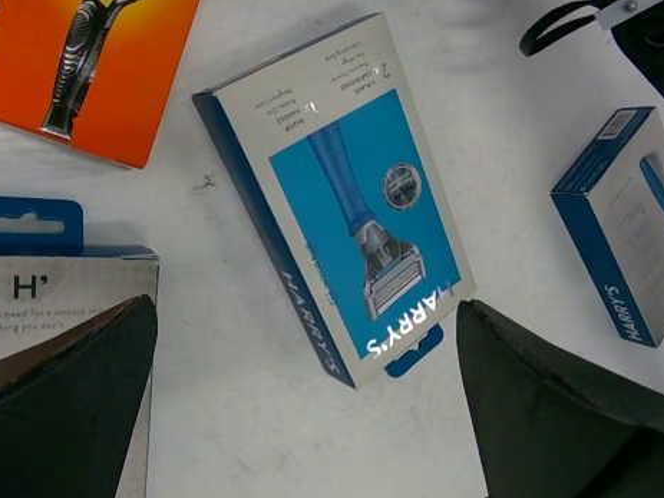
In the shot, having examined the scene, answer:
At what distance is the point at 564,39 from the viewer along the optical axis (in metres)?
0.441

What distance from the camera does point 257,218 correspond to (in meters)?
0.312

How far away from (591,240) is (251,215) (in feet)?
0.980

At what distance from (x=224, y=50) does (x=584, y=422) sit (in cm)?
27.5

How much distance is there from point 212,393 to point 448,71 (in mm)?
260

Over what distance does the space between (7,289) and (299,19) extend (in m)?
0.208

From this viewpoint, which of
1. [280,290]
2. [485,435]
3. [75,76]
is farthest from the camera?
[280,290]

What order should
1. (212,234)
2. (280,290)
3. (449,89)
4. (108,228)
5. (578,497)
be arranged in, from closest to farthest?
(578,497) → (108,228) → (212,234) → (280,290) → (449,89)

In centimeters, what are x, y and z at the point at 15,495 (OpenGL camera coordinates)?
(-4.7, -3.6, -8.2)

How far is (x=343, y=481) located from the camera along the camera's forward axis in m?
0.388

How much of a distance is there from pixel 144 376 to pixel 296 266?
0.557 ft

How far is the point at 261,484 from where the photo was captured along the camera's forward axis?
1.161ft

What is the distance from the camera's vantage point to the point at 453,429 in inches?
17.29

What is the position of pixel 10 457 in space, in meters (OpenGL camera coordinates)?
(-0.047, -0.030, -0.081)

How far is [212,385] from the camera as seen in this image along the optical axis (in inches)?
12.86

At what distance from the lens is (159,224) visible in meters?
0.297

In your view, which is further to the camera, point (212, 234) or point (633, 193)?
point (633, 193)

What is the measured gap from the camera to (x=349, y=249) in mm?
321

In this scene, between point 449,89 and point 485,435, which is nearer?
point 485,435

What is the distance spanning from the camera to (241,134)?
0.276 metres

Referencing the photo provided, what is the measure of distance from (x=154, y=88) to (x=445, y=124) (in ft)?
0.678

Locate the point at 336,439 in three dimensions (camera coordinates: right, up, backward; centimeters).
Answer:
(0.3, -12.8, -38.0)

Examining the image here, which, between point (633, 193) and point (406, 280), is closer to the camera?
point (406, 280)
